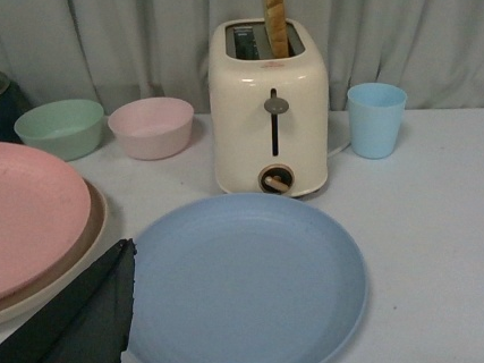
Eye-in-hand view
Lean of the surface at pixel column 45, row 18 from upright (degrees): 6°
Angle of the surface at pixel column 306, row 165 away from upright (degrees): 3°
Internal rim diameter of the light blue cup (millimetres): 65 mm
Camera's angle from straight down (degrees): 54°
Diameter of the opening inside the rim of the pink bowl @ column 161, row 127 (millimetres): 107 mm
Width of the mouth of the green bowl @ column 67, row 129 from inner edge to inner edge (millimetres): 106 mm
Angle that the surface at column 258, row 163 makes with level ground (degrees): 85°
